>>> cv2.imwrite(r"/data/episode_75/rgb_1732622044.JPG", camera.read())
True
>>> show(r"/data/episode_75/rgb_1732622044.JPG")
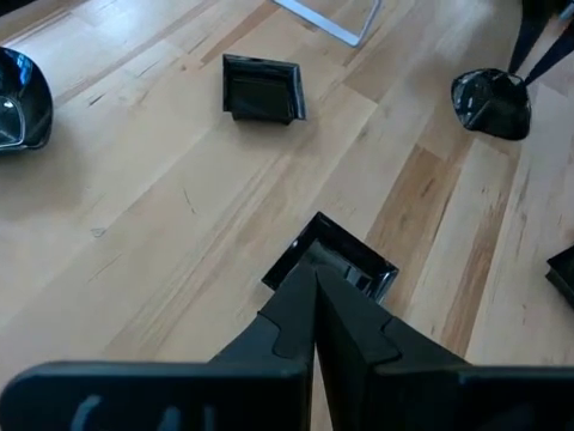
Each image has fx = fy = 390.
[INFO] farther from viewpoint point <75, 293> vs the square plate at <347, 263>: the square plate at <347, 263>
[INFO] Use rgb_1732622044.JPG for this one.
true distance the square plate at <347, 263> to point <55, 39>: 27.3 cm
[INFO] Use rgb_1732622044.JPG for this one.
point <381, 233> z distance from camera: 27.0 cm
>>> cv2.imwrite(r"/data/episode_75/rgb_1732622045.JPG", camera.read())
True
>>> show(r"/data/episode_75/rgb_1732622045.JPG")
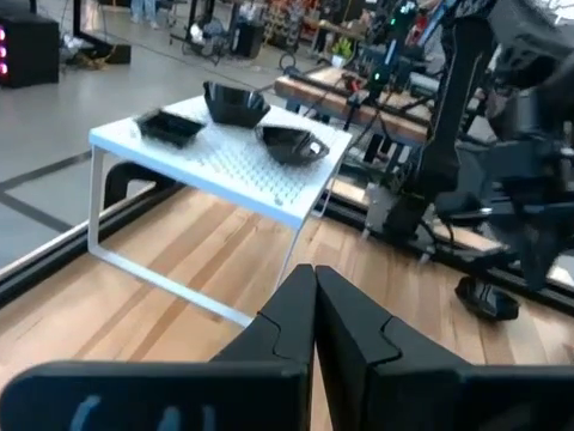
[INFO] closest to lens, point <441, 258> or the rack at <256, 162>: the rack at <256, 162>
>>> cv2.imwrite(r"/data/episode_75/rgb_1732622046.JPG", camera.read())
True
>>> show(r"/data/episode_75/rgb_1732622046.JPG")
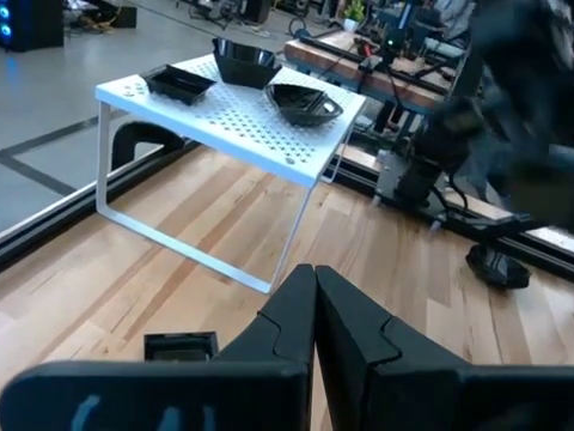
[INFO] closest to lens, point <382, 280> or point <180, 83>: point <180, 83>
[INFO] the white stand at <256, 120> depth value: 41.1 cm
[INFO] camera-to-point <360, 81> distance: 158.1 cm
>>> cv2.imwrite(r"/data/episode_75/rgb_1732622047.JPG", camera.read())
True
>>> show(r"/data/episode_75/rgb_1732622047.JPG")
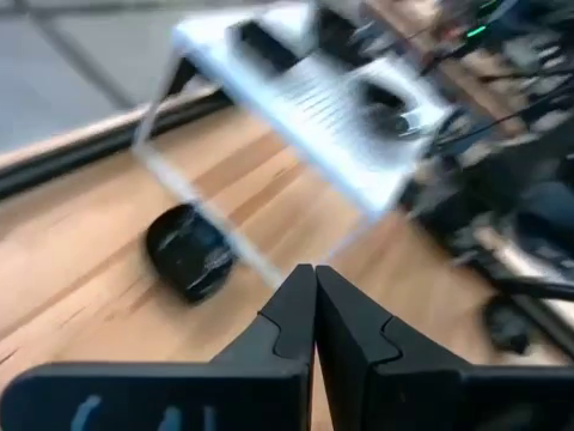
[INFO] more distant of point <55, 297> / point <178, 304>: point <178, 304>
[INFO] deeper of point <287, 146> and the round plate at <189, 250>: point <287, 146>
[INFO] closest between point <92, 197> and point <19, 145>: point <92, 197>
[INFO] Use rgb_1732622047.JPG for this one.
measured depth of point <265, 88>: 33.0 cm
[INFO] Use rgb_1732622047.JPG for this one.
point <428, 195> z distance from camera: 65.1 cm
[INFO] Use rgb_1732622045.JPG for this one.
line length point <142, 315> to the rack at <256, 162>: 20.2 cm
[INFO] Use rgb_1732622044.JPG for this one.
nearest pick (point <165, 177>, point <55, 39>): point <165, 177>
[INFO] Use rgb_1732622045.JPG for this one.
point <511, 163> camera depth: 34.9 cm
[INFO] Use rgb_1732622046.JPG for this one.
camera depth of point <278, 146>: 37.3 cm
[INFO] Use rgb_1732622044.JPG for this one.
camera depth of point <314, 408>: 20.2 cm
